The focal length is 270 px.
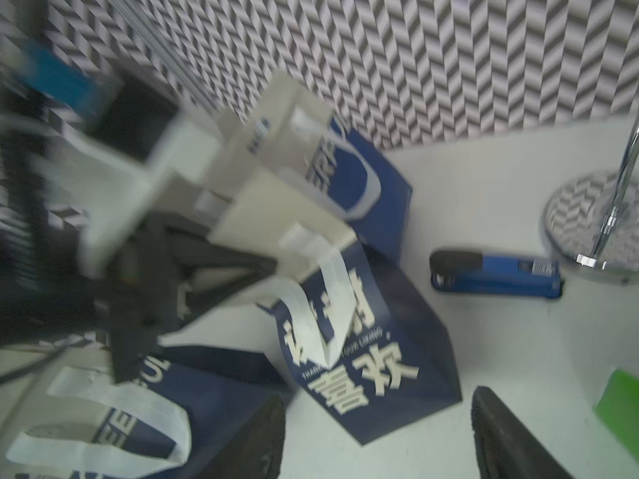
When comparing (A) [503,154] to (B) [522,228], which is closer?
(B) [522,228]

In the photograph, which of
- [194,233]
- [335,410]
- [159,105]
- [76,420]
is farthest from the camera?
[76,420]

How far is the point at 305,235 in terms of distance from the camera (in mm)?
237

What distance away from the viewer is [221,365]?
32.8 centimetres

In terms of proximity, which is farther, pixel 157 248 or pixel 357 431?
pixel 357 431

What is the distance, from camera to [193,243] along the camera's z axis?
7.75 inches

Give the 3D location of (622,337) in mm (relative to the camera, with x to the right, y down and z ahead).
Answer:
(311, 94, 231)

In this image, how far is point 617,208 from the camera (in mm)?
267

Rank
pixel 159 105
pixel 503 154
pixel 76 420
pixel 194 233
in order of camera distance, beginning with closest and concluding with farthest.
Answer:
pixel 159 105 → pixel 194 233 → pixel 76 420 → pixel 503 154

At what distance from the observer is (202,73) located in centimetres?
71.2

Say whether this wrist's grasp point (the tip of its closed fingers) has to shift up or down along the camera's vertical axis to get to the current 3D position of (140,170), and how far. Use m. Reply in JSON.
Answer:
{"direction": "up", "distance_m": 0.085}

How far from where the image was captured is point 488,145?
0.459 metres

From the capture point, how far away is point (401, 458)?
274mm

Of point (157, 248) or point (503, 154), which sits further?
point (503, 154)

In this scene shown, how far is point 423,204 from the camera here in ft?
1.488

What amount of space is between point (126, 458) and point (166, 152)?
11.39 inches

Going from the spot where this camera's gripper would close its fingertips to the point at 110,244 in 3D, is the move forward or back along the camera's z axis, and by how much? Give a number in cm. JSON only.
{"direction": "forward", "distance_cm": 7.1}

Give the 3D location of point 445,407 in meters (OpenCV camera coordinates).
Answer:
(0.116, 0.144, 0.229)

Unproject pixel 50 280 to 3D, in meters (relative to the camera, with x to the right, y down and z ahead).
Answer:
(-0.132, 0.019, 0.152)

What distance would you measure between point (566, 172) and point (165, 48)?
0.854 meters

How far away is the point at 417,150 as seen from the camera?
1.777 ft

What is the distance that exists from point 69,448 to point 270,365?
19.4 cm

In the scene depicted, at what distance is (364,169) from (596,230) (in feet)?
0.955

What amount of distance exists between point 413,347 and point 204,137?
198mm

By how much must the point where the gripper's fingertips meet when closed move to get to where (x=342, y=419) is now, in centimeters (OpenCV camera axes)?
(0.4, 10.5, 15.5)

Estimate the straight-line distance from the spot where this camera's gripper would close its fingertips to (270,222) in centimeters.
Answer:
15.8

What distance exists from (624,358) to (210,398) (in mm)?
426
